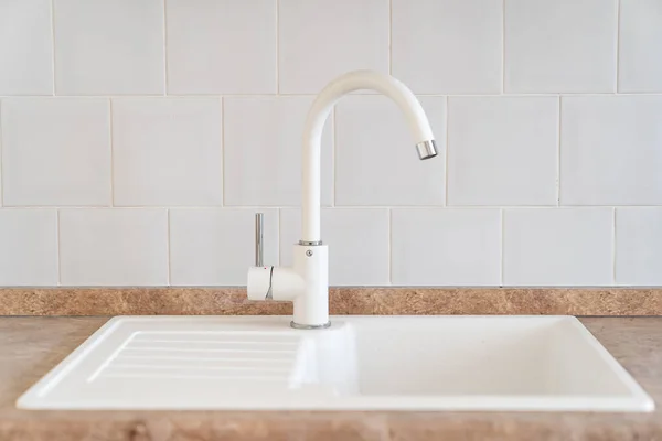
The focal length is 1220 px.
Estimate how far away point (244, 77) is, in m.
1.729
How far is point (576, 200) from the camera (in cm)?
173.0
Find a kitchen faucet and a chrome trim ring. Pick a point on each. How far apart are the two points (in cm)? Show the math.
Kitchen faucet: at (311, 245), depth ≈ 158.2 cm
Chrome trim ring: at (309, 325), depth ≈ 160.2 cm
Difference across the image ≈ 10.6 cm
Depth difference = 160.2 - 158.2 = 2.0 cm
Distance = sqrt(difference across the image^2 + depth difference^2) = sqrt(10.6^2 + 2.0^2) = 10.8 cm
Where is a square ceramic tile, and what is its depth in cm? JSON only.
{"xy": [502, 150], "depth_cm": 172.7}
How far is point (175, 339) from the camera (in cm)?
159.2
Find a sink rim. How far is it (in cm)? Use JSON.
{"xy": [365, 399], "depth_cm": 132.0}
